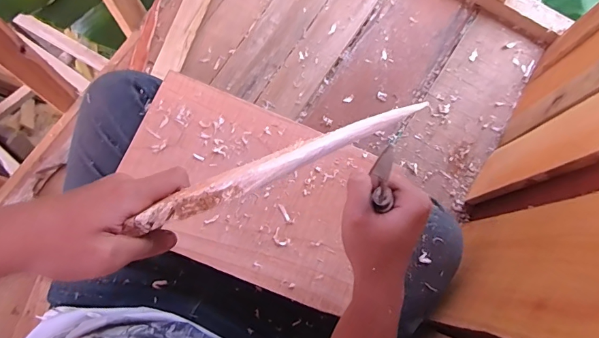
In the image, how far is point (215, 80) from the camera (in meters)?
0.798

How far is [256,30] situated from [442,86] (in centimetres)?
38.2

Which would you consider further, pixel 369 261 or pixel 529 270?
pixel 529 270

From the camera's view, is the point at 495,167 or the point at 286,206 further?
the point at 495,167

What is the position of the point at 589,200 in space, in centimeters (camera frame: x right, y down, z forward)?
(27.8, 3.0, 39.6)

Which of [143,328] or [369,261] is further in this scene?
[143,328]

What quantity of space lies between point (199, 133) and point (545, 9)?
0.731 m

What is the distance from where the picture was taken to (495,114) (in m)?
0.789

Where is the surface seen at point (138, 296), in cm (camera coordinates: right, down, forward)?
(-20.6, 16.2, 52.9)

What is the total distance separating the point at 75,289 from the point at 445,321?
0.472 meters

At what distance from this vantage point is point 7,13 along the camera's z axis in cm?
92.4

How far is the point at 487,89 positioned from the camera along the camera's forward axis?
2.627 feet

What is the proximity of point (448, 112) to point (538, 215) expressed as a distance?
0.356 meters

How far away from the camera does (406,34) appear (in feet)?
2.730

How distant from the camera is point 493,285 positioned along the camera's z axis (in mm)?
472

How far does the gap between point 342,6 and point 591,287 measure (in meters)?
0.681

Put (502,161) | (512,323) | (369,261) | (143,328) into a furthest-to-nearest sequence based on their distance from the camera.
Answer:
(502,161) > (143,328) > (512,323) > (369,261)

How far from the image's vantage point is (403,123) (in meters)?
0.783

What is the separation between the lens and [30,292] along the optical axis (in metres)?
0.676

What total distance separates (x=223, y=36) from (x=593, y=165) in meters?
0.649

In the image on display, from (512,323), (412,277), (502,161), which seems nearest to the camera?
(512,323)

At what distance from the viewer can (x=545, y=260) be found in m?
0.405

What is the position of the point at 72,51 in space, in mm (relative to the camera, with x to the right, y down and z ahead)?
(-1071, -554, 1948)
